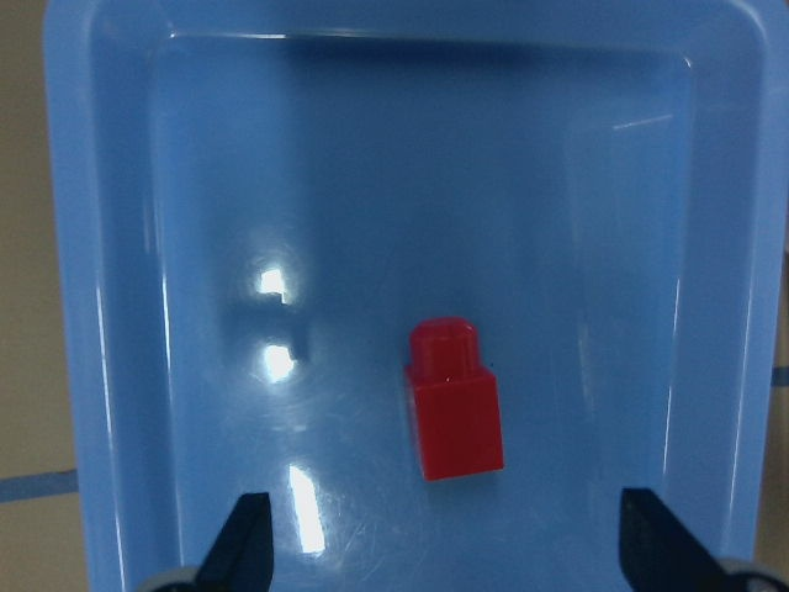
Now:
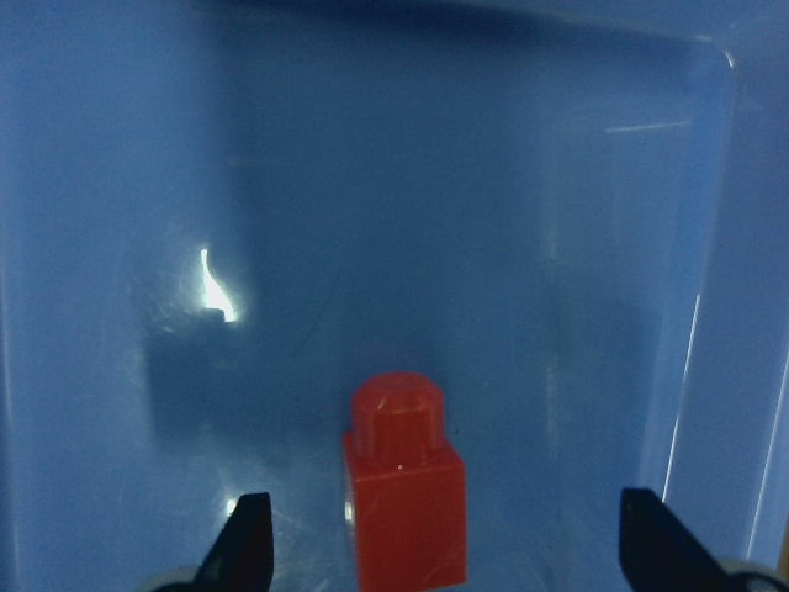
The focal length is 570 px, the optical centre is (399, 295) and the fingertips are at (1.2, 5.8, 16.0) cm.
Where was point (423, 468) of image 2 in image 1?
[464, 380]
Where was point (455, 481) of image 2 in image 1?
[489, 390]
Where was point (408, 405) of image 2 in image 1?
[449, 334]
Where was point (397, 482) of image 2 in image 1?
[445, 390]
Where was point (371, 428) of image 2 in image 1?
[422, 352]
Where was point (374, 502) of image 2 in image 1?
[428, 404]
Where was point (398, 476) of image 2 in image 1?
[445, 386]
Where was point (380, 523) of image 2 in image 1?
[434, 420]
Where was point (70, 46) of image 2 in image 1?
[202, 98]
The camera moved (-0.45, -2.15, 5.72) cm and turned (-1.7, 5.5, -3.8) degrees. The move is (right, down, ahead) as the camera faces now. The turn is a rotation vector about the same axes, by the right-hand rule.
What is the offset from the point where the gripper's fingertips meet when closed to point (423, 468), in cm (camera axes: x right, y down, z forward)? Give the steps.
In image 1: (464, 380)
Lens distortion: small
Corrected for the turn = (464, 380) rotated by (1.7, -5.5, 3.8) degrees = (404, 365)
Disparity in y = 365 − 468 = -103 px
Pixels from centre = 365 − 295 = 70 px
Depth = (focal length × move down − pixels from centre × move ahead) ÷ disparity = (570 × (-2.15) − 70 × 5.72) ÷ (-103) = (-1225.5 − 400.4) ÷ (-103) = -1625.9 ÷ (-103) = 15.8 cm
Right of the camera = (x − centre x) × depth ÷ focal length = (423 − 399) × 15.8 ÷ 570 = 0.7 cm
Down from the camera = (y − centre y) × depth ÷ focal length = (468 − 295) × 15.8 ÷ 570 = 4.8 cm
From the fingertips = (right, down, depth) − fingertips = (0.7, 4.8, 15.8) − (1.2, 5.8, 16.0) = (-0.5, -1.0, -0.2) cm
Is that point where the fingertips would close? maybe
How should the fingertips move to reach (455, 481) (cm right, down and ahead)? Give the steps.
In image 1: (489, 390)
Lens distortion: small
Corrected for the turn = (489, 390) rotated by (1.7, -5.5, 3.8) degrees = (428, 376)
Disparity in y = 376 − 481 = -105 px
Pixels from centre = 376 − 295 = 81 px
Depth = (focal length × move down − pixels from centre × move ahead) ÷ disparity = (570 × (-2.15) − 81 × 5.72) ÷ (-105) = (-1225.5 − 463.32) ÷ (-105) = -1688.82 ÷ (-105) = 16.1 cm
Right of the camera = (x − centre x) × depth ÷ focal length = (455 − 399) × 16.1 ÷ 570 = 1.6 cm
Down from the camera = (y − centre y) × depth ÷ focal length = (481 − 295) × 16.1 ÷ 570 = 5.3 cm
From the fingertips = (right, down, depth) − fingertips = (1.6, 5.3, 16.1) − (1.2, 5.8, 16.0) = (0.4, -0.5, 0.1) cm
Is that point where the fingertips would close? yes
